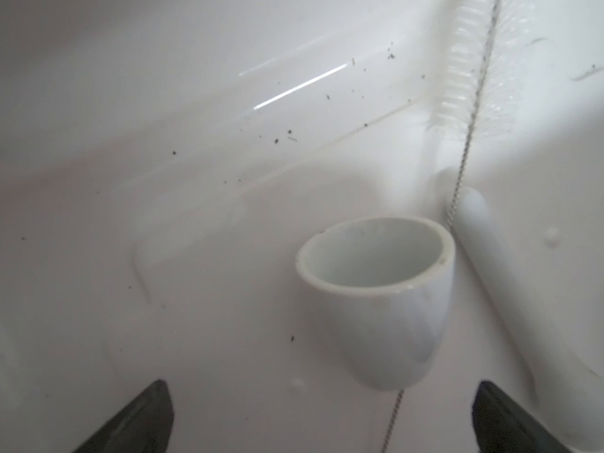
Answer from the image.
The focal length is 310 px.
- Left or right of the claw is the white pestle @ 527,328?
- Easy: right.
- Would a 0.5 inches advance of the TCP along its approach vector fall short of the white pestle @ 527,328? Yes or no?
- Yes.
